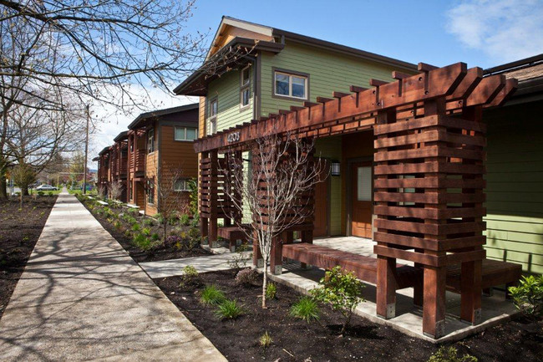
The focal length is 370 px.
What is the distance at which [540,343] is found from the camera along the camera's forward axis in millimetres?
3996

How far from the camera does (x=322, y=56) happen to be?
1226cm

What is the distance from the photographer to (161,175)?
18.3 m

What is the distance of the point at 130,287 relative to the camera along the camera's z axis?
6094mm

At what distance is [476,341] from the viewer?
4016 mm

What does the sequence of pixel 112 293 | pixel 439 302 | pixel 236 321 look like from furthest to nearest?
pixel 112 293 → pixel 236 321 → pixel 439 302

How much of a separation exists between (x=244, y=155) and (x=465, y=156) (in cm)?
843

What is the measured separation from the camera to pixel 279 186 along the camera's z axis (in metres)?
5.71

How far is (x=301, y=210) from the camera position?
6.87 meters

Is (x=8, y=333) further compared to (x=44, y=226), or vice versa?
(x=44, y=226)

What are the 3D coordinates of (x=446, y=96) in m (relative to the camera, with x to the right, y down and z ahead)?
(1.88, -0.91, 3.93)

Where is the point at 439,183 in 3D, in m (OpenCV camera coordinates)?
(1.77, 0.03, 3.84)

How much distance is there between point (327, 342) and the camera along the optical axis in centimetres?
395

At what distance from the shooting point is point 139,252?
9.18m

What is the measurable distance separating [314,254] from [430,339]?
2295mm

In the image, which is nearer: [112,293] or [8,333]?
[8,333]

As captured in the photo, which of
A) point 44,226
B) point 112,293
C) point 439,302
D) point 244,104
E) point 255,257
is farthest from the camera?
point 44,226

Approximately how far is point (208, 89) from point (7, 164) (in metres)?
11.5

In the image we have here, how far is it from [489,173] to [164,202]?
780cm

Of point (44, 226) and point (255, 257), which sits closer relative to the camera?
point (255, 257)

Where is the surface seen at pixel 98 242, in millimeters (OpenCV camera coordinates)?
(-4983, 1777, 10523)

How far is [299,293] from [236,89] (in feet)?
27.0

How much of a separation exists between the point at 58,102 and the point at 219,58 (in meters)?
3.94
